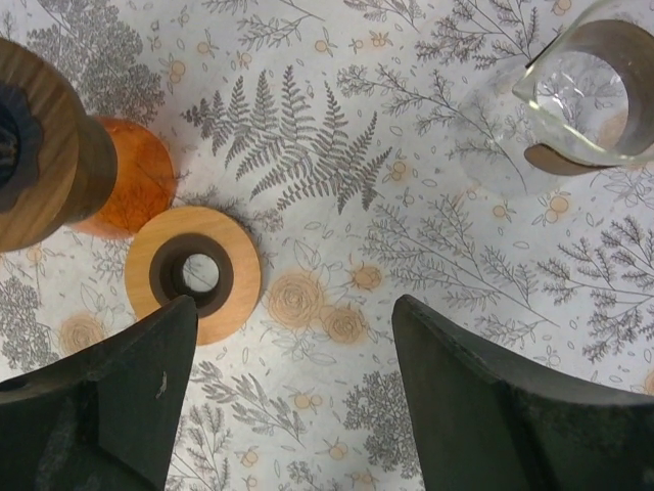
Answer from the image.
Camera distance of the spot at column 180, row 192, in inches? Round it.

It's about 13 inches away.

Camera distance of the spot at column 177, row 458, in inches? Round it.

It's about 13 inches away.

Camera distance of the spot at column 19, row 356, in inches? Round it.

It's about 13 inches away.

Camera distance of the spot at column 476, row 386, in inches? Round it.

It's about 3 inches away.

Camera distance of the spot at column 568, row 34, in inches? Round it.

It's about 9 inches away.

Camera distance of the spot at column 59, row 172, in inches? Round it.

It's about 7 inches away.

